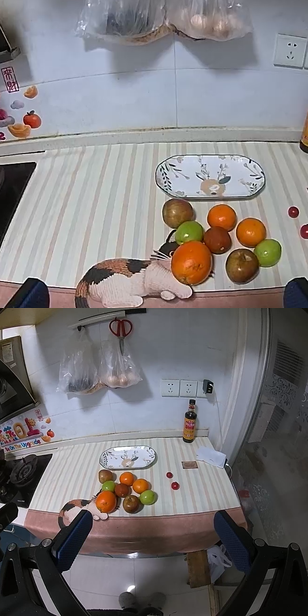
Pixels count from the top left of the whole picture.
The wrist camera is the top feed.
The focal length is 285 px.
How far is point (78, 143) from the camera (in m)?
0.832
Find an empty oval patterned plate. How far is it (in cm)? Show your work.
Location: (251, 171)
Edge pixels: (154, 177), (265, 177)
Size in the image = 265 - 154 = 111 px
Real size ≈ 27.7 cm
Distance = focal length × real size / size in the image = 285 × 27.7 / 111 = 71.1 cm
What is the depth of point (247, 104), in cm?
74.7
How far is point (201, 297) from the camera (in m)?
0.502
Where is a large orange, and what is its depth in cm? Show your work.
Location: (191, 261)
Edge pixels: (191, 240), (191, 286)
Size in the image = 286 - 240 = 46 px
Real size ≈ 8.2 cm
Distance = focal length × real size / size in the image = 285 × 8.2 / 46 = 50.8 cm
